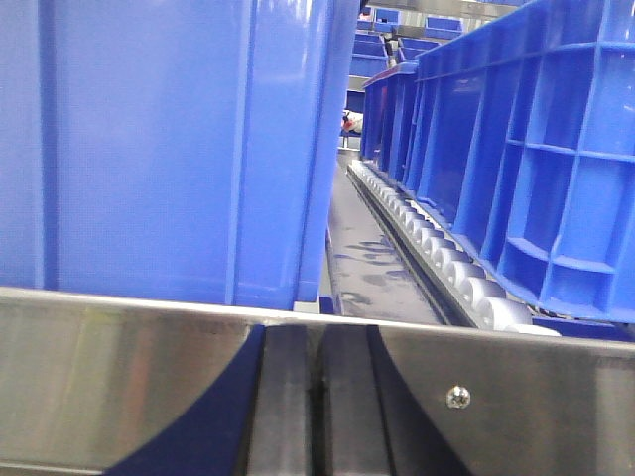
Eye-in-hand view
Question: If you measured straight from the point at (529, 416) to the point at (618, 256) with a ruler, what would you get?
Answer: 104 millimeters

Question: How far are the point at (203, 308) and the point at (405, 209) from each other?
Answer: 369 millimeters

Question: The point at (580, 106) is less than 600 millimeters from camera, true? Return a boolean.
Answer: true

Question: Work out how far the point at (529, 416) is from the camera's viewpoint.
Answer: 209 millimeters

